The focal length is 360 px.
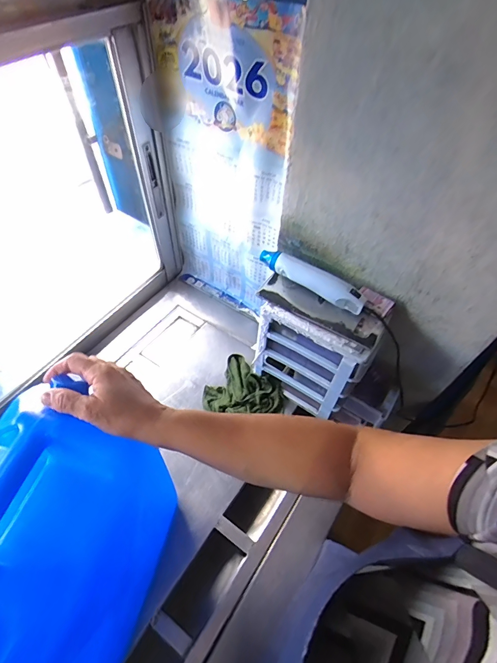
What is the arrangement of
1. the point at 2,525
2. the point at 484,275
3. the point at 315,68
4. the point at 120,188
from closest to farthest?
the point at 2,525 → the point at 315,68 → the point at 484,275 → the point at 120,188

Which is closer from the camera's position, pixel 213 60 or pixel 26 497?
pixel 26 497

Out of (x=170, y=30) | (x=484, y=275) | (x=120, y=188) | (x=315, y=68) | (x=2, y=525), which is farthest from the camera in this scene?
(x=120, y=188)

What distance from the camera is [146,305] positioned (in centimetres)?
116.1

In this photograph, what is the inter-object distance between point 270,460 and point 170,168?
29.86 inches

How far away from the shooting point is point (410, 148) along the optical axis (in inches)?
20.18

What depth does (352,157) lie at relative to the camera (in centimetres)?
56.5

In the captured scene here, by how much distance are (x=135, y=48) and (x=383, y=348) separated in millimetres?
753

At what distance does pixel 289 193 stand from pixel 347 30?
10.02 inches

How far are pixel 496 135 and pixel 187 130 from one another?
0.569 m

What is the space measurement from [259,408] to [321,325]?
0.271 metres

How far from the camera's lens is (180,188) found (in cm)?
91.0

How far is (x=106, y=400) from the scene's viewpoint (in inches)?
14.03

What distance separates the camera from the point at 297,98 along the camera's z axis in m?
0.552

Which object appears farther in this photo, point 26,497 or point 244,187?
point 244,187

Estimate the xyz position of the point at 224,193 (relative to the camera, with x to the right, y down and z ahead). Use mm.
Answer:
(-55, -312, 815)

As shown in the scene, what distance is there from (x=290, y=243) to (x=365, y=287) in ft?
0.588

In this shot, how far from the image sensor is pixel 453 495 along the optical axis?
0.879 ft

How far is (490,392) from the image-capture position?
1732 mm

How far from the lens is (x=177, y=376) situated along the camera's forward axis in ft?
2.932

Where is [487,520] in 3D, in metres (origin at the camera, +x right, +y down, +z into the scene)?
(0.160, 0.127, 0.242)

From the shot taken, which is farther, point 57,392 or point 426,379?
point 426,379

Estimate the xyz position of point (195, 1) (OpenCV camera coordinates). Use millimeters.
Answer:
(-85, -532, 581)
